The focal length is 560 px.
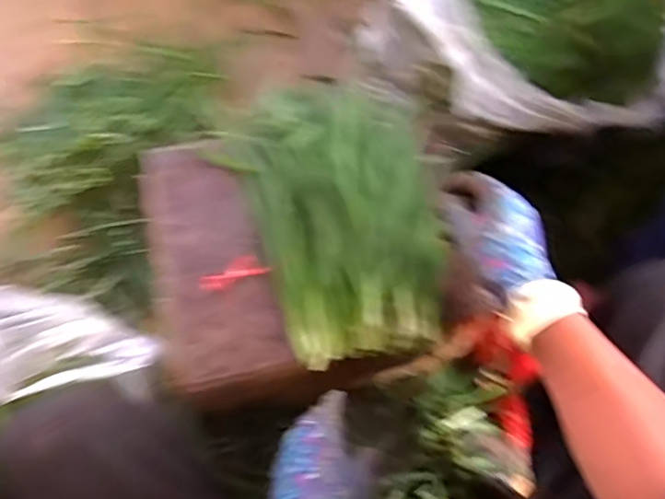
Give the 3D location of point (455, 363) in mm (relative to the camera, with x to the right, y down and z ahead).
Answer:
(196, 182, 887)

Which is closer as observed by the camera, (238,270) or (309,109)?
(238,270)

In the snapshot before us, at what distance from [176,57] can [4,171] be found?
0.429 metres

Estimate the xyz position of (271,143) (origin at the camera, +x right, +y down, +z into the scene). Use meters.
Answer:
(-0.085, -0.148, 0.772)

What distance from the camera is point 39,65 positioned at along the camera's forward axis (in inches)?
45.65

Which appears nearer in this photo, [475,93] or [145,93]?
[475,93]

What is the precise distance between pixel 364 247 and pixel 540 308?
259mm

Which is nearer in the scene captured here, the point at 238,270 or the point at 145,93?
the point at 238,270

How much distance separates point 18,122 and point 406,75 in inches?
29.52

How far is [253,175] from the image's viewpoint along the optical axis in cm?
76.8

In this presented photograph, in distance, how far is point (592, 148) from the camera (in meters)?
0.965

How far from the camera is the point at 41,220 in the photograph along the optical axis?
100.7cm

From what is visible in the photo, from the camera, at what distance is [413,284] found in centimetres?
68.4

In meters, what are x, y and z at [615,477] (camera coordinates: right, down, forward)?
(0.212, 0.170, 0.415)

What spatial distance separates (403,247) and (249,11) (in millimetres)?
866

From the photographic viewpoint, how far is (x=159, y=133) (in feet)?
3.620

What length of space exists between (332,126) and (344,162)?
0.066 m

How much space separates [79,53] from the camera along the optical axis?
46.95 inches

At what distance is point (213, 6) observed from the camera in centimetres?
130.5

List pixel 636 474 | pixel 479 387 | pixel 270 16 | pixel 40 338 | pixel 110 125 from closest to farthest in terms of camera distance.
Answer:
pixel 636 474
pixel 40 338
pixel 479 387
pixel 110 125
pixel 270 16

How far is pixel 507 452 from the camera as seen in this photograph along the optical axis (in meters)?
0.863

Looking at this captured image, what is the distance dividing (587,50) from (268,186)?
0.573 meters

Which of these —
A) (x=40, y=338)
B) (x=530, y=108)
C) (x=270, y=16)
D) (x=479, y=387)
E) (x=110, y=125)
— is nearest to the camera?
(x=40, y=338)
